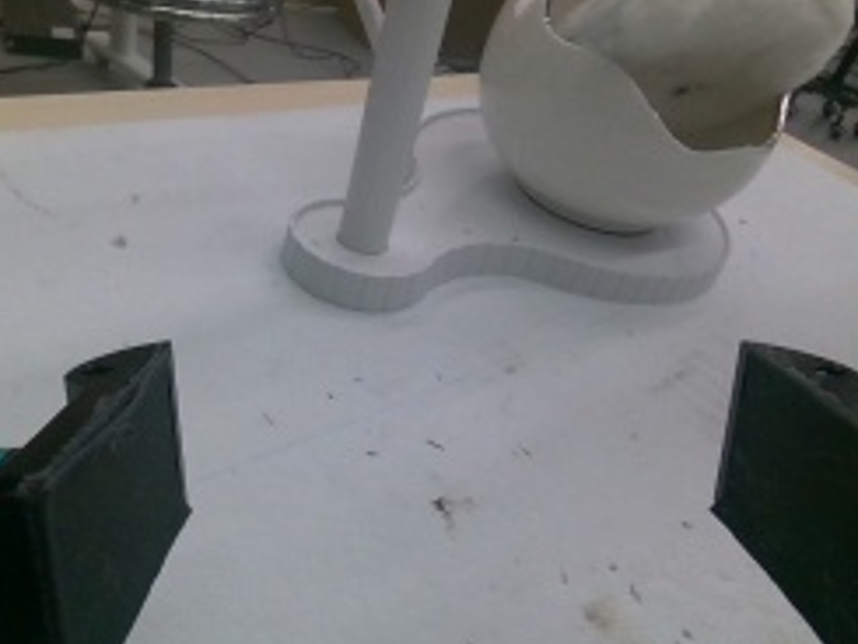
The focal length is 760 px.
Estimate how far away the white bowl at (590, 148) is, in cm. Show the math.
Real size ~ 12.0 cm
Edge pixels: (495, 29), (724, 197)
Size in pixels = sqrt((724 - 495)**2 + (197 - 29)**2) = 284 px
Depth = focal length * real size / size in pixels = 760 * 12.0 / 284 = 32.1 cm
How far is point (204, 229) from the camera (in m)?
0.301
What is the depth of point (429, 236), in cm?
31.3
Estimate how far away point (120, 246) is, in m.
0.278
